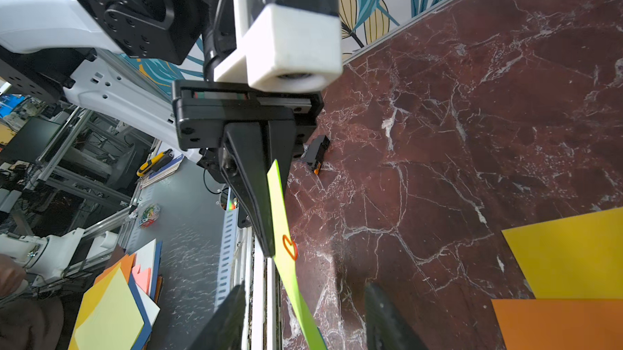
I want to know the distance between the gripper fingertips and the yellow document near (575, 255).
Looks like 310 mm.
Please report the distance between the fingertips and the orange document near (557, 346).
That's about 283 mm.
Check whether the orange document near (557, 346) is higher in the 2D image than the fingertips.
No.
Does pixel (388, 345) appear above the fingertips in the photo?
No.
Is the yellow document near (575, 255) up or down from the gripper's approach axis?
Move the gripper down.
